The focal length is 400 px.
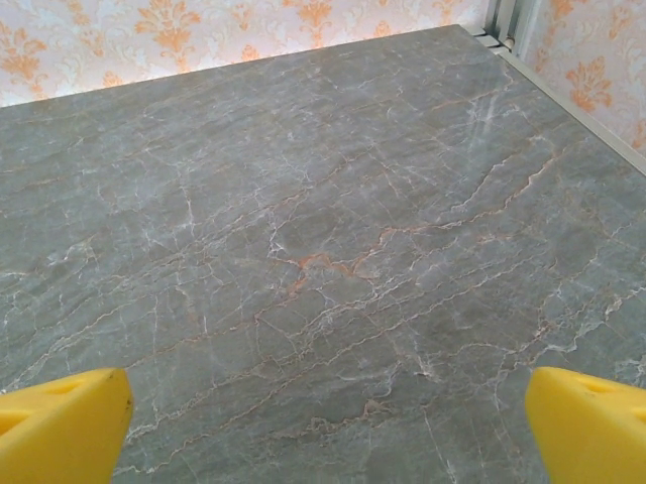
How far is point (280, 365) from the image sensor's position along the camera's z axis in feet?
0.582

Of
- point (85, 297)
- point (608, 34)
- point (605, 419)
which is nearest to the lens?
point (605, 419)

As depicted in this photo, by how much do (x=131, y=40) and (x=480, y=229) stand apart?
1.200 ft

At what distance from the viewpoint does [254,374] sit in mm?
175

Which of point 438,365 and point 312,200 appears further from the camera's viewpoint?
point 312,200

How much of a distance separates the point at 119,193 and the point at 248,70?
17.8 centimetres

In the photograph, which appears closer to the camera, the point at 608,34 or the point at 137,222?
the point at 137,222

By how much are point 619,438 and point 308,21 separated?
16.78 inches

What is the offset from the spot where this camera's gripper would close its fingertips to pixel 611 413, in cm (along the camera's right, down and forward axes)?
(4.9, -0.4, -2.5)

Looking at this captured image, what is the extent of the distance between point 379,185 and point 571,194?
114 mm

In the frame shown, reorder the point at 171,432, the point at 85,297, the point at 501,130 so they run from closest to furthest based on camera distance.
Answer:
the point at 171,432 → the point at 85,297 → the point at 501,130

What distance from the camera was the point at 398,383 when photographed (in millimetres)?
168

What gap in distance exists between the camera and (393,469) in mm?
147

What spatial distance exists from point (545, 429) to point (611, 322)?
12.2 cm

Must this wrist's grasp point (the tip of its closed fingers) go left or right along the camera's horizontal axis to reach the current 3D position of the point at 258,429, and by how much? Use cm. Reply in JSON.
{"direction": "left", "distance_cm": 2.8}

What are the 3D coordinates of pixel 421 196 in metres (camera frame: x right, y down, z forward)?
(0.058, -0.026, 0.241)

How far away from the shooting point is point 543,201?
23.1 cm

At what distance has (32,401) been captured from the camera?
0.244ft

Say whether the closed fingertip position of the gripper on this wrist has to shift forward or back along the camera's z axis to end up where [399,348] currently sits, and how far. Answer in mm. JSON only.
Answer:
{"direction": "forward", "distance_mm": 84}

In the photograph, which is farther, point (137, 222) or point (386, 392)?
point (137, 222)

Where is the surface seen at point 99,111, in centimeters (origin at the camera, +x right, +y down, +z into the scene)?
(-20.0, -11.2, 34.4)

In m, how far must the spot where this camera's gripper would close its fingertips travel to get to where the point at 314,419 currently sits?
0.078

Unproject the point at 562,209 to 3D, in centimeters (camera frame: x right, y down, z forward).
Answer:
(13.5, -1.7, 22.5)

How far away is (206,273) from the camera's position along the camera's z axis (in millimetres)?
215

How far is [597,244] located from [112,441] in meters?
0.229

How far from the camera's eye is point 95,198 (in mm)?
265

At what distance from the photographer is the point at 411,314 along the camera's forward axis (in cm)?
18.9
